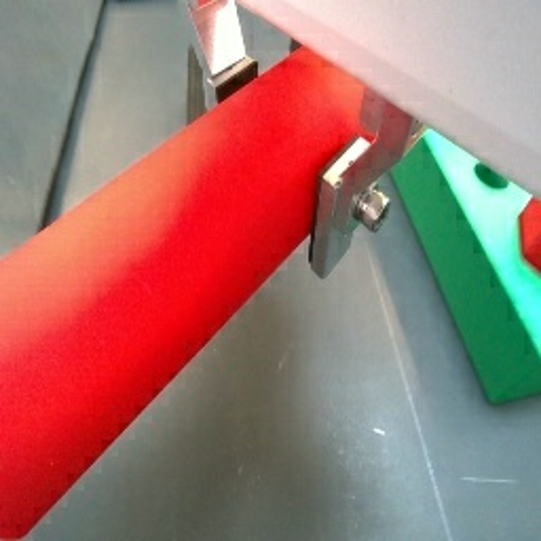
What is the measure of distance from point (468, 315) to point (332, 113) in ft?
0.481

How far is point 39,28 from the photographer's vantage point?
32.7 centimetres

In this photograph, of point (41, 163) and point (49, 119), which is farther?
point (49, 119)

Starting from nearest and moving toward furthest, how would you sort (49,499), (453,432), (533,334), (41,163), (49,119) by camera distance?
(49,499) < (533,334) < (453,432) < (41,163) < (49,119)

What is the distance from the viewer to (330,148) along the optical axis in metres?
0.125

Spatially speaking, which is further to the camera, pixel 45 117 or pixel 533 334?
pixel 45 117

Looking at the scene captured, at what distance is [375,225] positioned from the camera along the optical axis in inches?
4.83

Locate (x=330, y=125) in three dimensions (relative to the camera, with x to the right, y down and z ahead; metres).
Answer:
(0.025, -0.041, 0.125)

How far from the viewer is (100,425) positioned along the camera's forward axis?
97mm

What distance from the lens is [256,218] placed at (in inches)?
4.52

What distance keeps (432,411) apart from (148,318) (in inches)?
6.87

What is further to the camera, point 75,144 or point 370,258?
point 75,144

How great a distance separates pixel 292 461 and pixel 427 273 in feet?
0.462

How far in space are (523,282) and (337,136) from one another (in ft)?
0.427

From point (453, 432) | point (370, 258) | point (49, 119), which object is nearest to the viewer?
point (453, 432)

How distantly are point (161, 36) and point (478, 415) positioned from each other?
420 millimetres

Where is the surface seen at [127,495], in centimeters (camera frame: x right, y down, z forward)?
(-7.5, 9.2, 17.9)

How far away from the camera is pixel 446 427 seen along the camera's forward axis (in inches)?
7.54

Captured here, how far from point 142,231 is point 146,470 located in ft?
0.422

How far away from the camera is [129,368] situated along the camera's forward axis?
0.098 metres

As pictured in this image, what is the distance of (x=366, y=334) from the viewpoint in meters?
0.219

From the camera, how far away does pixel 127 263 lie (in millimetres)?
97

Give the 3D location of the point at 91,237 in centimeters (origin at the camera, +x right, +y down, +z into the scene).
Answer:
(-5.1, -0.7, 9.7)
